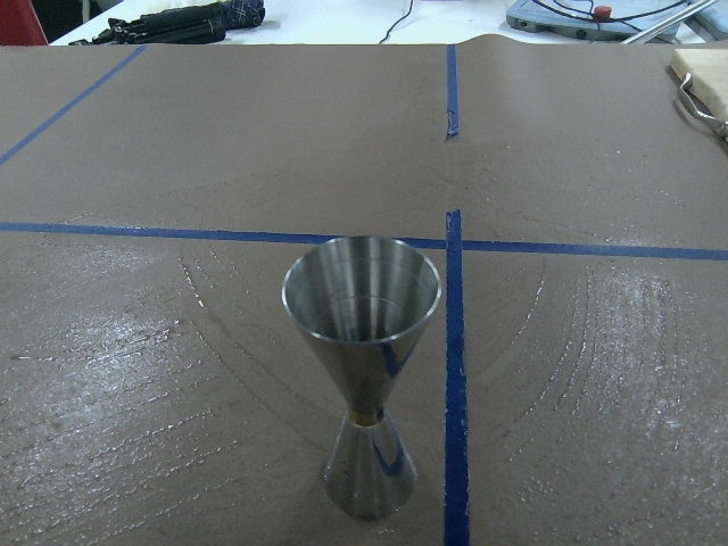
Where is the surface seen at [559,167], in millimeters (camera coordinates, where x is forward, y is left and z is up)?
(426, -157, 87)

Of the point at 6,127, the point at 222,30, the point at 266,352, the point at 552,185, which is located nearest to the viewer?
the point at 266,352

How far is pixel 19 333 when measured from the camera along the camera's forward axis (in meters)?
0.312

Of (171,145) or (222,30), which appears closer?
(171,145)

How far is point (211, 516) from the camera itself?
0.737 feet

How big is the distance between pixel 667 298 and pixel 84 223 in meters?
0.400

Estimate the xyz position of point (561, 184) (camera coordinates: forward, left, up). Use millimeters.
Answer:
(408, -151, 70)

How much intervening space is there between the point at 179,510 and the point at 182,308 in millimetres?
128

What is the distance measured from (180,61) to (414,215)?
431 millimetres

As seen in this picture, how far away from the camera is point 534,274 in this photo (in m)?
0.332

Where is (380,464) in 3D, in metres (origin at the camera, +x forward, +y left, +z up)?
(0.218, -0.007, -0.078)

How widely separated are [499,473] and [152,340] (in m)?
0.200

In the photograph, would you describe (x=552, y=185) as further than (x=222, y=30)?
No

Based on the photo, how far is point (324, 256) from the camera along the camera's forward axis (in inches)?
6.78

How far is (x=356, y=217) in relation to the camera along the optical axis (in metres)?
0.386

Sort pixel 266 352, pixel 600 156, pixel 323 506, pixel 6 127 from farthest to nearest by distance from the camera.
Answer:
pixel 6 127, pixel 600 156, pixel 266 352, pixel 323 506

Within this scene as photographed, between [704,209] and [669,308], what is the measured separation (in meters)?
0.117

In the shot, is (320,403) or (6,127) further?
(6,127)

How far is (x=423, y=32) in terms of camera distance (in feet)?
3.321

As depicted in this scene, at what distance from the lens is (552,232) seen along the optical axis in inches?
14.33

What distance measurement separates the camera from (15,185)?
0.442 metres

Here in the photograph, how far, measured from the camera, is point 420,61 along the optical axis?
0.615 meters

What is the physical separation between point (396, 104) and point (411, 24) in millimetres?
618
